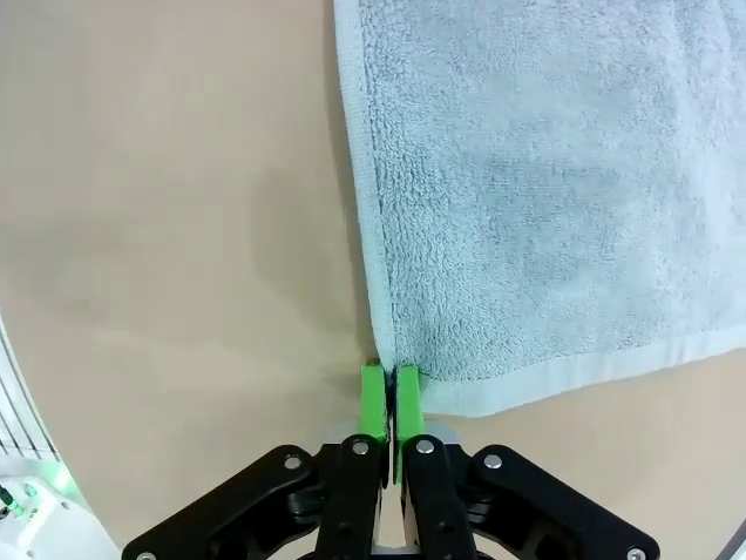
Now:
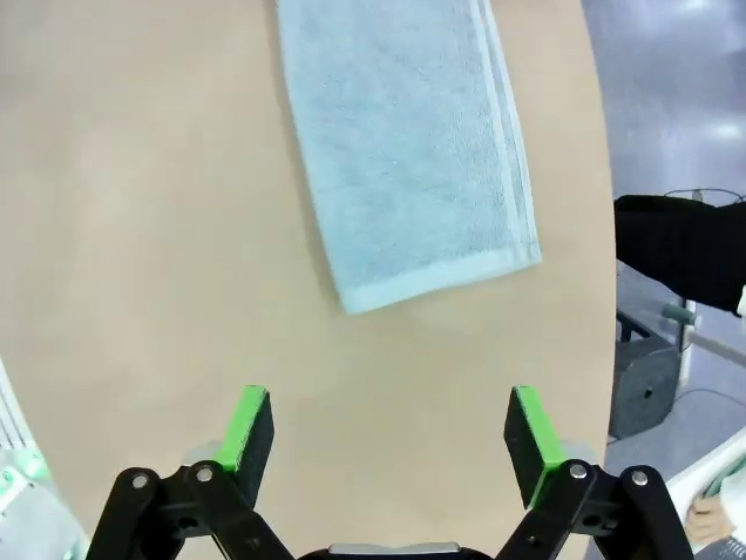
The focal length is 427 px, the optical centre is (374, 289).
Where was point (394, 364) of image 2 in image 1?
[701, 423]
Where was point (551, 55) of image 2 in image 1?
out of view
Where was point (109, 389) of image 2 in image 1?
hidden
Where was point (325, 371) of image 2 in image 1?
[641, 437]
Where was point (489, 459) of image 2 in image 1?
[705, 509]
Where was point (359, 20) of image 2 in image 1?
out of view
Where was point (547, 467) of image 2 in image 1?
on the gripper
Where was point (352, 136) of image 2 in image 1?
out of view
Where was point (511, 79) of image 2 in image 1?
out of view
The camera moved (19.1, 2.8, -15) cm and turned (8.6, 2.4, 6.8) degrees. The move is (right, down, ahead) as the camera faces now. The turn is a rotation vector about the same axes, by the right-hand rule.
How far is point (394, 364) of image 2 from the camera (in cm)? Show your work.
In image 1: (701, 423)
Lens distortion: too large to triangulate
Depth by eye ~ 34.7 cm
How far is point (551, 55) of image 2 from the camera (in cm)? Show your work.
In image 1: out of view, so can't triangulate
Depth by eye ~ 31.5 cm
